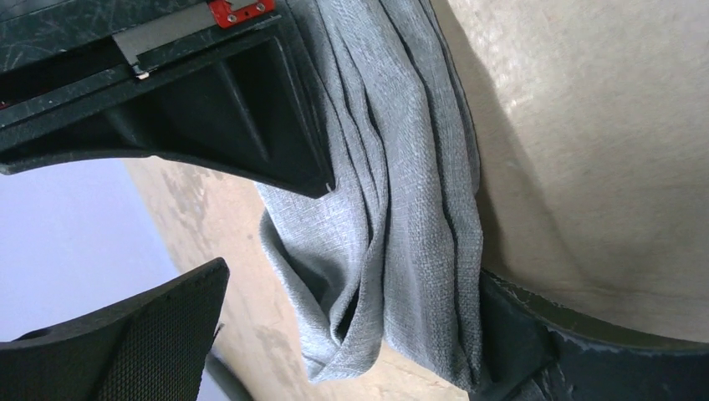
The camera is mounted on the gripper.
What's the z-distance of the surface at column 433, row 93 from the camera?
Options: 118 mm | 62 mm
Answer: 118 mm
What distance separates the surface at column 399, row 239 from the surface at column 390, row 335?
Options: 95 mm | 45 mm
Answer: 45 mm
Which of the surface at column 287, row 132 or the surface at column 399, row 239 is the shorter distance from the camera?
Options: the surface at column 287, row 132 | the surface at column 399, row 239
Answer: the surface at column 399, row 239
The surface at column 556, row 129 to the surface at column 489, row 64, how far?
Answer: 29 mm
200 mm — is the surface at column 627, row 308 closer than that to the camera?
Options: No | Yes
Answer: Yes
